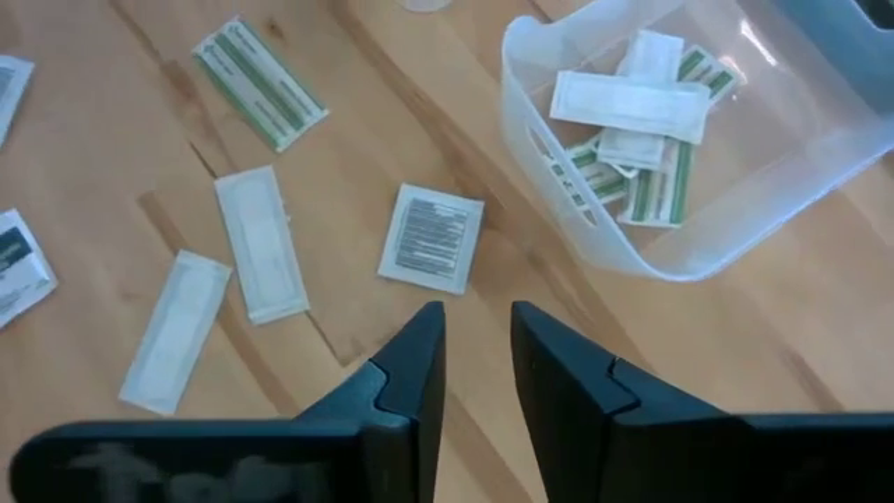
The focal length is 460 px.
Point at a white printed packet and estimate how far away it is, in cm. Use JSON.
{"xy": [436, 221], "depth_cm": 26.8}
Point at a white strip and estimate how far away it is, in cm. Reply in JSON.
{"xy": [249, 197], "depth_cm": 26.9}
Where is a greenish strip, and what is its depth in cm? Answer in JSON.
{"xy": [294, 118], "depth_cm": 27.6}
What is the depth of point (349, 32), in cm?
28.5
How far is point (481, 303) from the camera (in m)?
0.263
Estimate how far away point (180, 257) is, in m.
0.264
